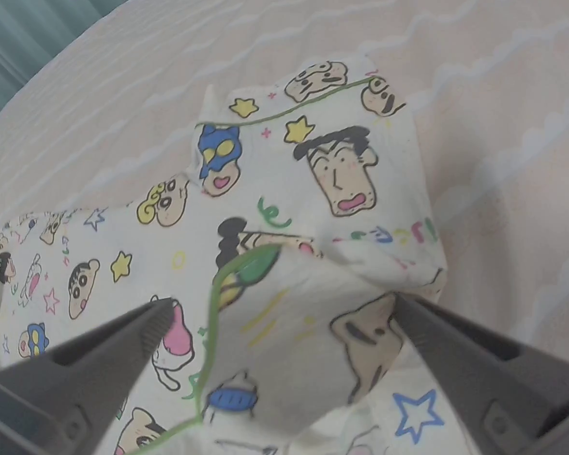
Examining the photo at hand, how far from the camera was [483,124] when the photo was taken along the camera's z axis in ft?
0.418

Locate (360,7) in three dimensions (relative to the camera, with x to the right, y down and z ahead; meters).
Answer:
(0.087, -0.234, 0.200)

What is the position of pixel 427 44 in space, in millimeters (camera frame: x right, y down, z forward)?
(126, -150, 159)

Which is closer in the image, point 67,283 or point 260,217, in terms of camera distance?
point 260,217

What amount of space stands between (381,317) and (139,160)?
8.86 inches

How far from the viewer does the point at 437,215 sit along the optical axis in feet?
0.407

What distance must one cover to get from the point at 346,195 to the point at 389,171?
1.06 inches

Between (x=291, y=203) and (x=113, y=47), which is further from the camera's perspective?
(x=113, y=47)

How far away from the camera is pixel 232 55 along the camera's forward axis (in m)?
0.222

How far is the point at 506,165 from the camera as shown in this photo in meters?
0.117

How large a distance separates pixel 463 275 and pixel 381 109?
110mm

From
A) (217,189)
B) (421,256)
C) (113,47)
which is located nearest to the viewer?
(421,256)

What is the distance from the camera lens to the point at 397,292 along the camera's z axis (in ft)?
0.324

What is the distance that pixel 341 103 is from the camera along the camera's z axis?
15.5cm

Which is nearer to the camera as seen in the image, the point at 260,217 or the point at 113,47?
the point at 260,217

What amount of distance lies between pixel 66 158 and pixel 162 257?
0.257 metres

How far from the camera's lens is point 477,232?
0.376 feet

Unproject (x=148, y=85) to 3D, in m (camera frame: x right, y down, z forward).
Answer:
(-0.171, -0.171, 0.253)

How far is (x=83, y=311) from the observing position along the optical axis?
0.545 feet

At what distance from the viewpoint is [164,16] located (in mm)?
355

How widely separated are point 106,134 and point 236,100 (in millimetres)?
186

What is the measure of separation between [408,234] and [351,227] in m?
0.028

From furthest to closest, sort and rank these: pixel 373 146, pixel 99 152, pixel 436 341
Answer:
pixel 99 152 → pixel 373 146 → pixel 436 341
